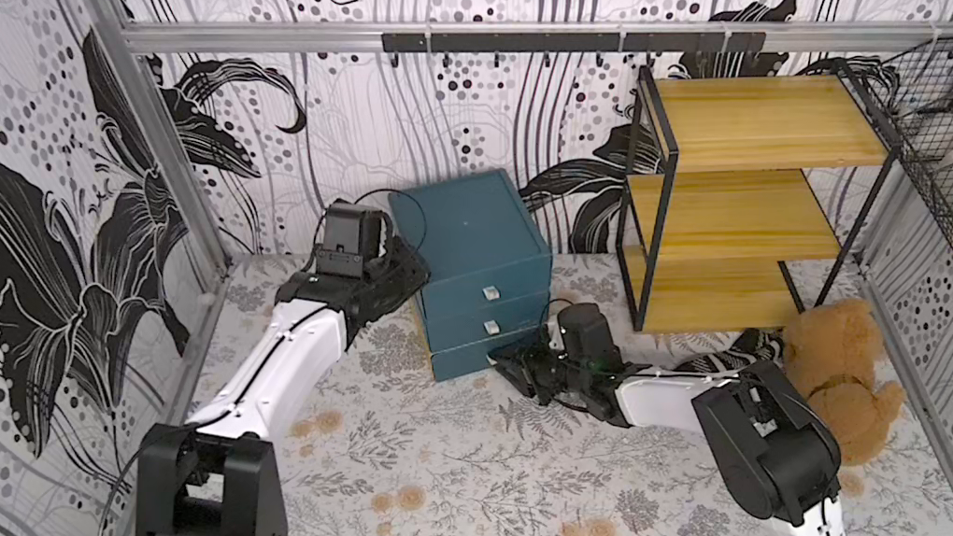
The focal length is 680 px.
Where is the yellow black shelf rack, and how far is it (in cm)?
(745, 199), 108.2 cm
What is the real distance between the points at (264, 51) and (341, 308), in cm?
53.7
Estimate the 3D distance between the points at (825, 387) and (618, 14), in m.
0.597
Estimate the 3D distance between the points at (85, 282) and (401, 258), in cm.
43.0
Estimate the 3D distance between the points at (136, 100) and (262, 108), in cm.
17.1
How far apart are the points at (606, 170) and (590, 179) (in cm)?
3.5
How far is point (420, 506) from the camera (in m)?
0.937
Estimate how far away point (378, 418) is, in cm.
102.5
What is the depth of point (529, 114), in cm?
106.3
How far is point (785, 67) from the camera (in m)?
1.002
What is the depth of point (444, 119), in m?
1.062
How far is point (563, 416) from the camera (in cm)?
102.1
